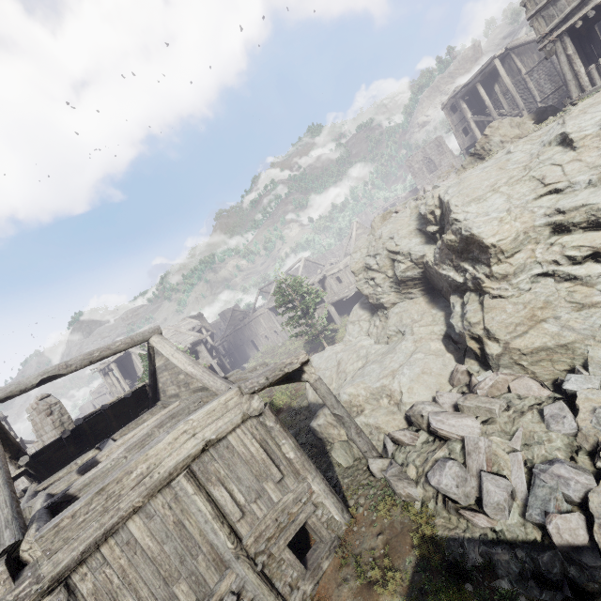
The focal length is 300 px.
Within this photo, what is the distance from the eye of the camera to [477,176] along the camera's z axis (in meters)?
9.78

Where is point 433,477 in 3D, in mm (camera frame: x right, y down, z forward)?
(2961, 3944, 6695)

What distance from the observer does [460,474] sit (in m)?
6.57

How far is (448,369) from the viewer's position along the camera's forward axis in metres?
10.6

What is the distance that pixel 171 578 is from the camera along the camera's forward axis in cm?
574

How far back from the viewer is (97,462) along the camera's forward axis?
9.02 m

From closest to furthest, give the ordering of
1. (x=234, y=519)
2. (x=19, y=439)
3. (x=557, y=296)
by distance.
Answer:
(x=234, y=519) → (x=557, y=296) → (x=19, y=439)

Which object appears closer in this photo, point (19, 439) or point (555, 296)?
point (555, 296)

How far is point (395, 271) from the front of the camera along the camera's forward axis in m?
13.8

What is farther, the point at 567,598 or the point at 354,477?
the point at 354,477

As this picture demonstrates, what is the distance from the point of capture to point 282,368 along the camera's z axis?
8594 millimetres

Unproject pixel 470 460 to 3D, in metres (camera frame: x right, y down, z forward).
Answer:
(3.80, 3.57, 6.69)

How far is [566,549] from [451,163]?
5068 cm

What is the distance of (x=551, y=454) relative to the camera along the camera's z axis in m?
6.04

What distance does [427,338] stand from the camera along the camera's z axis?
12195 mm

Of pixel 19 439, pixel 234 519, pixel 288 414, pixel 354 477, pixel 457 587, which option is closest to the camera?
pixel 457 587

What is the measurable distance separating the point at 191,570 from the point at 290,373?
4716mm

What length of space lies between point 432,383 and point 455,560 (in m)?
5.16

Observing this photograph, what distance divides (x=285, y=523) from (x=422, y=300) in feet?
34.0

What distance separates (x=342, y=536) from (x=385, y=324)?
32.0ft

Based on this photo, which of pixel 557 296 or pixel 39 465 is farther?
pixel 39 465

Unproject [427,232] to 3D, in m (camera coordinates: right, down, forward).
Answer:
(5.10, -2.73, 12.04)

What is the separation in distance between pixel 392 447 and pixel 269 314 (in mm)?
34431
